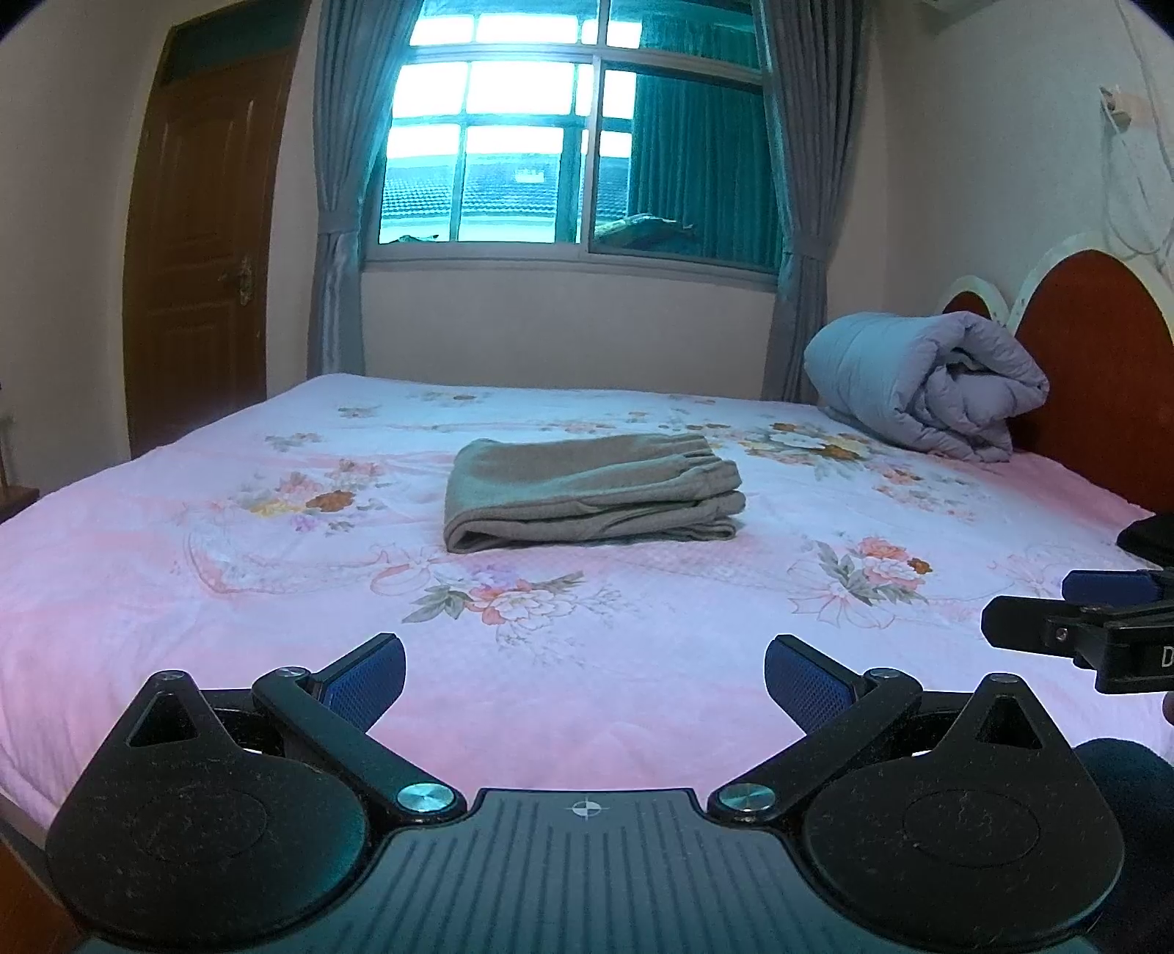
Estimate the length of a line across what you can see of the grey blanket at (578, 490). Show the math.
Actual span ≈ 30.1 cm
Endpoints: (446, 497), (740, 482)
Span in pixels = sqrt((740 - 446)^2 + (497 - 482)^2) = 294 px
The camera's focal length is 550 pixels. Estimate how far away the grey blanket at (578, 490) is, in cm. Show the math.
Distance from the camera = focal length * actual span / span in pixels = 550 * 30.1 / 294 = 56.3 cm
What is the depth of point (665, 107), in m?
1.72
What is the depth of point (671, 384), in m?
1.94
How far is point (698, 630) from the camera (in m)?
0.37
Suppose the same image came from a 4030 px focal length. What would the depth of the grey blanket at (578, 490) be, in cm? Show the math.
Distance from the camera = focal length * actual span / span in pixels = 4030 * 30.1 / 294 = 412.6 cm
